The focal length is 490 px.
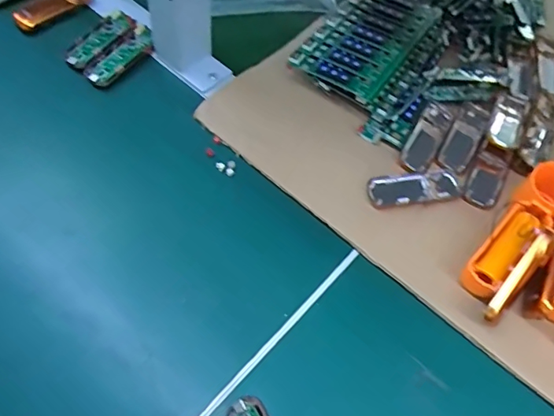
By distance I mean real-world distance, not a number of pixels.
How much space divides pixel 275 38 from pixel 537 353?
0.398m

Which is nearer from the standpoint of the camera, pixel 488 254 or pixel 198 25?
pixel 488 254

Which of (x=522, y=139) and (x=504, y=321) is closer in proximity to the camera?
(x=504, y=321)

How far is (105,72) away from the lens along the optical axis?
451mm

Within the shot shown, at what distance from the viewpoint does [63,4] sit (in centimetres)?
48.7

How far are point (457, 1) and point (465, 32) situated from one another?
4.3 cm

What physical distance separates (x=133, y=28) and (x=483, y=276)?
389mm

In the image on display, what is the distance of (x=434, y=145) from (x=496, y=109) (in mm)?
77

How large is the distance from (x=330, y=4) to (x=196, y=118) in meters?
0.229

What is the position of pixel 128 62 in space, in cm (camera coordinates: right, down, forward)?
(-14.2, -13.9, 46.3)

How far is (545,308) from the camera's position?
0.362m

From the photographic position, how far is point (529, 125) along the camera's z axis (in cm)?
45.4

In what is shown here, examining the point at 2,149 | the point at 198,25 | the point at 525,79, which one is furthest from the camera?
the point at 2,149

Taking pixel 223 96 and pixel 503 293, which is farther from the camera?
pixel 223 96

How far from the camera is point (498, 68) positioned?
507mm

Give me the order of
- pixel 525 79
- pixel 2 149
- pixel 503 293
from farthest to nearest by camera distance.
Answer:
pixel 2 149 → pixel 525 79 → pixel 503 293

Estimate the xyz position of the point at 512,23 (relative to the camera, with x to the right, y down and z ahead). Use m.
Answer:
(0.242, -0.190, 0.522)

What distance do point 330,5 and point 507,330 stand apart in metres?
0.388

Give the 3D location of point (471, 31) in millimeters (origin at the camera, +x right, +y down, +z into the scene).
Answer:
(200, -181, 518)

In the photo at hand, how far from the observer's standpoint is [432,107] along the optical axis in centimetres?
46.8

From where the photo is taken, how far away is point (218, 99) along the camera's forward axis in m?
0.450

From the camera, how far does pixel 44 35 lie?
0.472 metres

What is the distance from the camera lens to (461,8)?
52.7 cm
